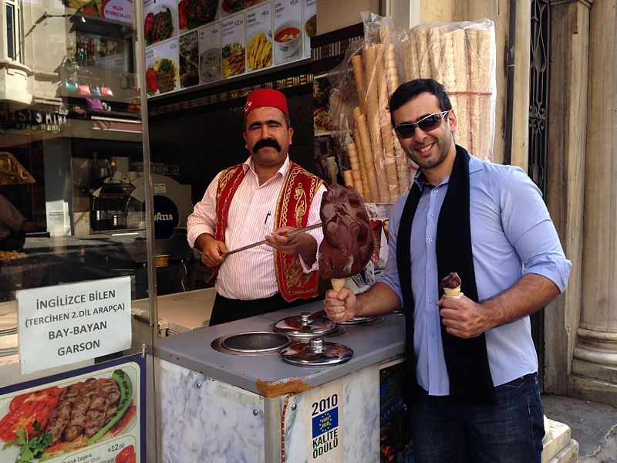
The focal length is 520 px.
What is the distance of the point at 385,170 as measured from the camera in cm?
303

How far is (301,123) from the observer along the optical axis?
5.85 m

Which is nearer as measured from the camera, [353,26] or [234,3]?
[353,26]

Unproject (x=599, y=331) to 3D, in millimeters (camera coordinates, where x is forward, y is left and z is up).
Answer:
(5020, -2809, -964)

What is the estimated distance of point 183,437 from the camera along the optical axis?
2.08m

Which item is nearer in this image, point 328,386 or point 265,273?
point 328,386

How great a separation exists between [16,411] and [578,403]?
16.1 feet

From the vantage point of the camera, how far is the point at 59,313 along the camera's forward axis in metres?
1.62

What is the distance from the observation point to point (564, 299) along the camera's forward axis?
4980mm

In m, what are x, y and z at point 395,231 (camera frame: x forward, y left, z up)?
(2.48, -0.41, 0.00)

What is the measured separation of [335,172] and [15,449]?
2.66 meters

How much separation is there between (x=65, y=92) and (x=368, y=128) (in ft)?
5.98

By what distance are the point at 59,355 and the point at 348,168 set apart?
7.10 feet

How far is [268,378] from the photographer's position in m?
1.76

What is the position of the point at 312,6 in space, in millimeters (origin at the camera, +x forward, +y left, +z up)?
(4414, -36, 1908)

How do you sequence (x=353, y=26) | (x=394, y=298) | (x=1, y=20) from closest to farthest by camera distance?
1. (x=1, y=20)
2. (x=394, y=298)
3. (x=353, y=26)

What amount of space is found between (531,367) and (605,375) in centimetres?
345

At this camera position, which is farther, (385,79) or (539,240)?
(385,79)

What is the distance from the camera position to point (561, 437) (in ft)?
11.6

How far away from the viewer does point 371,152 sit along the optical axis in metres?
3.11

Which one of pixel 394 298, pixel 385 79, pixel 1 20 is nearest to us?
pixel 1 20

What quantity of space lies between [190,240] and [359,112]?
4.36 feet

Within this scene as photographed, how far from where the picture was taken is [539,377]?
514cm
